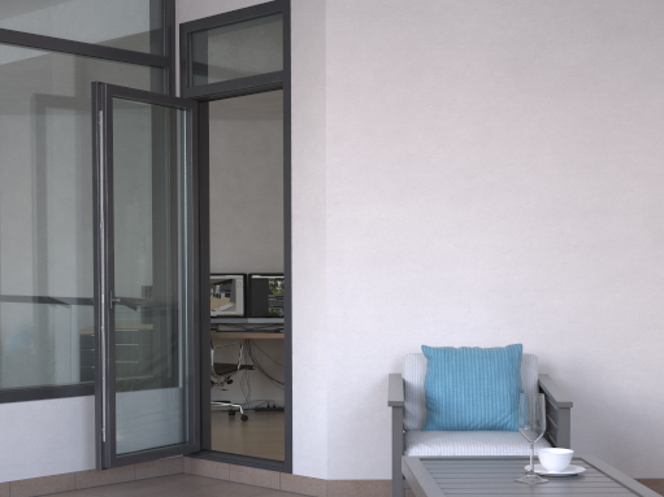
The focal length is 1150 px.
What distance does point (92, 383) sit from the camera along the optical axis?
6.25 metres

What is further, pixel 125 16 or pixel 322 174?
pixel 125 16

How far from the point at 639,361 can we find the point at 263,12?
8.82 ft

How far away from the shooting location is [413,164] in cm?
590

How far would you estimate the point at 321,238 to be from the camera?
5.90 meters

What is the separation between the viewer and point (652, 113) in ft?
19.5

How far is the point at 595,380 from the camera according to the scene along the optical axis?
5908mm

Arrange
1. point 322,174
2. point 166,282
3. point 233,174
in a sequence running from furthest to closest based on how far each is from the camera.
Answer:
point 233,174
point 166,282
point 322,174

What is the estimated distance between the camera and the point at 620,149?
5.94 m

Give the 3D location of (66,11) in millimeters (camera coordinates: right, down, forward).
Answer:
(-1417, -1266, 6208)

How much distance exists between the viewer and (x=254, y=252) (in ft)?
35.1

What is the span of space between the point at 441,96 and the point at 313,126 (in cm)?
66

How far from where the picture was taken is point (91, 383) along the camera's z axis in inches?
246

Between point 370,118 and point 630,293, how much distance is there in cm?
160

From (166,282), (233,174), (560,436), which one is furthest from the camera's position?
(233,174)

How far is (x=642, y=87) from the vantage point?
5955 millimetres

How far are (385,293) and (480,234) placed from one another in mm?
570

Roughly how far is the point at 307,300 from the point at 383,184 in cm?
71

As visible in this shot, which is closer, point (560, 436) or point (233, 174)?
point (560, 436)

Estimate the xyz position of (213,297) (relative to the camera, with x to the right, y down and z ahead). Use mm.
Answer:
(-1085, 454, 10529)

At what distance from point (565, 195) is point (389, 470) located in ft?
5.47

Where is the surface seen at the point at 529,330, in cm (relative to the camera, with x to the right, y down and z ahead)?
(101, 42, 590)
